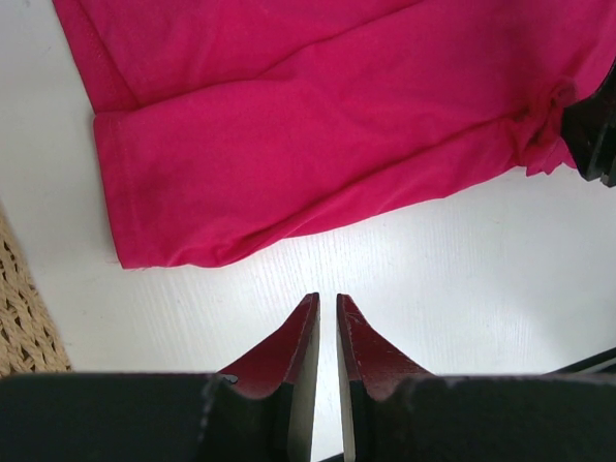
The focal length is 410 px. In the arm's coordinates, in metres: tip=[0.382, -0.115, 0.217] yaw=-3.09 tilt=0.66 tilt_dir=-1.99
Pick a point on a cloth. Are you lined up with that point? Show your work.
Cloth: pixel (258, 123)
Going straight down, the gripper lands at: (250, 207)
Gap right in the picture: about 0.009 m
Gap up in the picture: about 0.064 m
Picture right, in the arm's axes = (cos(yaw), sin(yaw)) = (cos(-3.09), sin(-3.09)) = (-0.999, -0.052)
Picture up, in the arm's axes = (-sin(yaw), cos(yaw)) = (0.052, -0.999)
Move = gap right * picture right + gap up * picture up = 0.009 * (-0.999, -0.052) + 0.064 * (0.052, -0.999) = (-0.006, -0.064) m
New position = tip + move = (0.382, -0.115) + (-0.006, -0.064) = (0.376, -0.179) m
Length of the move = sqrt((-0.006)^2 + (-0.064)^2) = 0.064 m
Lined up (within 0.02 m)? 0.064 >= 0.02, so no
